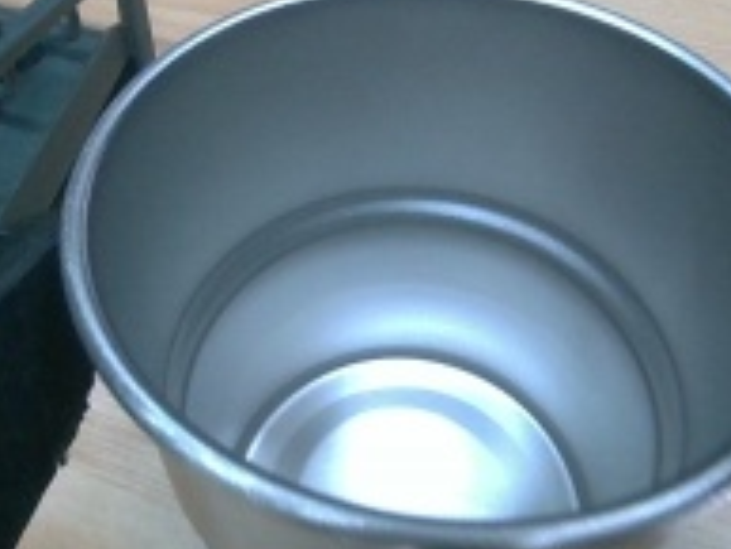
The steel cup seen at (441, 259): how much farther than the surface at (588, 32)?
about 3.1 cm
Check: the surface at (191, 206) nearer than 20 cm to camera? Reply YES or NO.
YES
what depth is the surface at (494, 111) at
about 11.1 cm
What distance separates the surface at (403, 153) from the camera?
about 11.9 cm
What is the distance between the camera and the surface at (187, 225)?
about 10.3 cm
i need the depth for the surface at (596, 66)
about 10.0 cm
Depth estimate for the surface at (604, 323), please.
about 11.8 cm
